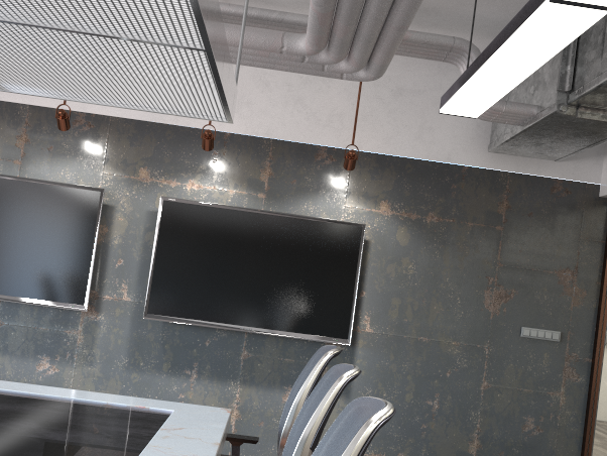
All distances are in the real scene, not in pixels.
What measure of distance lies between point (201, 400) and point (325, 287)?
1.32 meters

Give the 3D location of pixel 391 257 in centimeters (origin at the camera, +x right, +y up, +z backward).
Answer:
(71, -24, -713)

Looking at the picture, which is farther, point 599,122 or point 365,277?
point 365,277

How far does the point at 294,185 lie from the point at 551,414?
2.75 metres

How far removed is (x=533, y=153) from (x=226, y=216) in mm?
2463

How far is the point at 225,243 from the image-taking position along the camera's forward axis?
6.97 meters

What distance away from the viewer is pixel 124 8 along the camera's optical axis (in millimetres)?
3168

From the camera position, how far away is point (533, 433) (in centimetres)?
708

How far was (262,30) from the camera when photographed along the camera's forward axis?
17.7 ft

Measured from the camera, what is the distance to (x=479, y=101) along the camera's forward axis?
14.6 ft

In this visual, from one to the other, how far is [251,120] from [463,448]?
3106mm

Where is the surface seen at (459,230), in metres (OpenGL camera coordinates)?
(1.25, -0.02, -7.15)

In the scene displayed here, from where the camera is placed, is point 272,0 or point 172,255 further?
point 172,255

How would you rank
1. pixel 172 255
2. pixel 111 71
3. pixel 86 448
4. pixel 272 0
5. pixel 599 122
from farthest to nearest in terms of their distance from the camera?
1. pixel 172 255
2. pixel 272 0
3. pixel 599 122
4. pixel 111 71
5. pixel 86 448

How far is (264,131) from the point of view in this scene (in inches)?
282

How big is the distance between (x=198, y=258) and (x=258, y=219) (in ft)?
1.83

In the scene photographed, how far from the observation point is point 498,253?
7.15 metres

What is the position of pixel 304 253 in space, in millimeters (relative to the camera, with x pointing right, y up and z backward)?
(5, -201, -6981)

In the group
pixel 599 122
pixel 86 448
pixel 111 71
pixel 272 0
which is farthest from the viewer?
pixel 272 0

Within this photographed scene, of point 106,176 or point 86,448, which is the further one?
point 106,176

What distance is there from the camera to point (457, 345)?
710cm

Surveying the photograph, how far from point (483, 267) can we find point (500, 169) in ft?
2.64

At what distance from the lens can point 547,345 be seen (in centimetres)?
712
